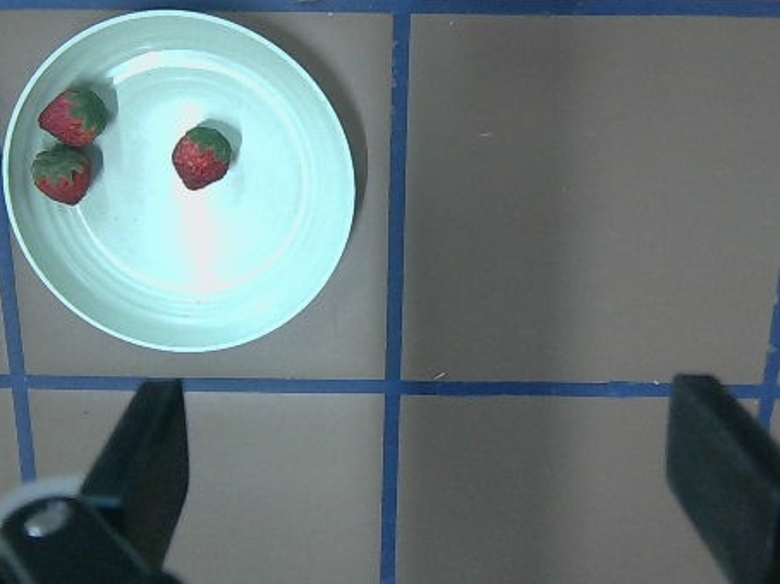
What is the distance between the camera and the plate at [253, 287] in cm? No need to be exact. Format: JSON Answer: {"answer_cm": 48}
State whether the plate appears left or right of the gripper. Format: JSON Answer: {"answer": "left"}
